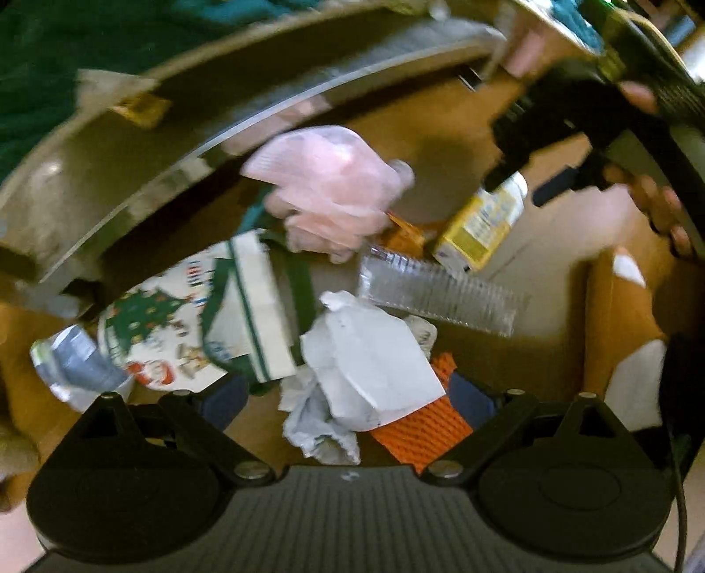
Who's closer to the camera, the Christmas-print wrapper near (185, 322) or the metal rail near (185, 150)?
the metal rail
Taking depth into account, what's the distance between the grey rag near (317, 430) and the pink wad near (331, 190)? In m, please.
0.181 m
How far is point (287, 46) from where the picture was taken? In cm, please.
22.3 cm
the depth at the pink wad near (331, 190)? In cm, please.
24.8 cm
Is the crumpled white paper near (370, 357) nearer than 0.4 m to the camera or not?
yes
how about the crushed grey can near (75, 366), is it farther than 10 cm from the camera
yes
